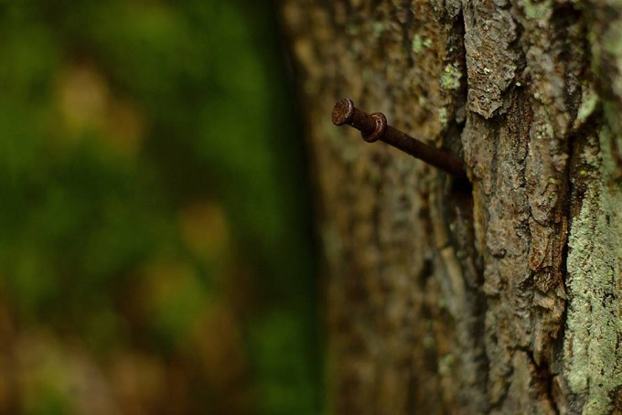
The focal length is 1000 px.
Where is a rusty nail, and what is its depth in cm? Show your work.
Pixel: (393, 137)
Edges: (334, 107), (467, 179)
Size in pixels = √((467 − 334)² + (179 − 107)²) = 151 px
True size ≈ 4.2 cm
Distance = focal length × true size ÷ size in pixels = 1000 × 4.2 ÷ 151 = 27.8 cm
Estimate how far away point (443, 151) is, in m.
0.296
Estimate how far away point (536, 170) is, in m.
0.271
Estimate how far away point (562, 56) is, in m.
0.257
